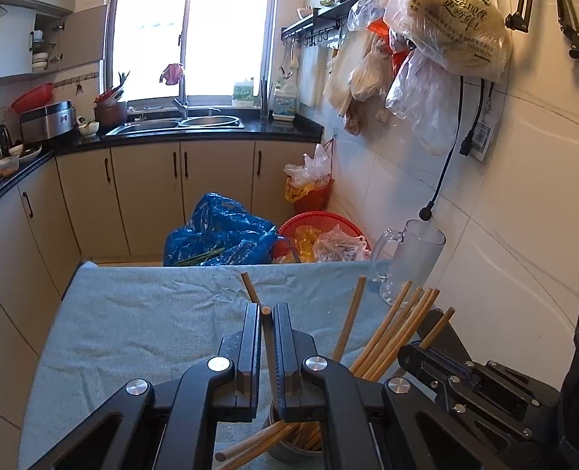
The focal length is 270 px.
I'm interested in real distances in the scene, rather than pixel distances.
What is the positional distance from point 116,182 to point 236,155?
2.135ft

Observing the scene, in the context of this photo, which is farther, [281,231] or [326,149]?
[326,149]

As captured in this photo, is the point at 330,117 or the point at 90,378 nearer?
the point at 90,378

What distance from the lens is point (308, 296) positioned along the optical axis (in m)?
0.464

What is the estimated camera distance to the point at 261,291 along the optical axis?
457 millimetres

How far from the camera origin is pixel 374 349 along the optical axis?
0.698ft

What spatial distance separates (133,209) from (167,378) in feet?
4.033

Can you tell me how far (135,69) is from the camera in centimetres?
133.9

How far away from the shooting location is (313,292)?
475 mm

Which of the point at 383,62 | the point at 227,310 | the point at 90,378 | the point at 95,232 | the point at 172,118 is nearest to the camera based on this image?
the point at 90,378

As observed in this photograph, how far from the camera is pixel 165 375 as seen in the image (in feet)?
0.948

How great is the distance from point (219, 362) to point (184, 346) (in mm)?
313

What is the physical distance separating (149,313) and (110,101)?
1.465m

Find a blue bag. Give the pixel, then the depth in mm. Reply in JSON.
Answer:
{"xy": [222, 235], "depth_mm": 780}

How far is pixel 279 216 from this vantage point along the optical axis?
1.517 m

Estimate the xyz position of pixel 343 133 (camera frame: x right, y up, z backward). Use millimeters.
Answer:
(242, 441, -1089)

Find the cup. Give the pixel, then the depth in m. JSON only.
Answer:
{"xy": [296, 449], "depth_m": 0.169}

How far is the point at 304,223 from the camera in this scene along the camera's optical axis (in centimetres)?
93.9

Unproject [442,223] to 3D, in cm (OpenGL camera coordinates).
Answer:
(39.6, 3.2, -60.6)
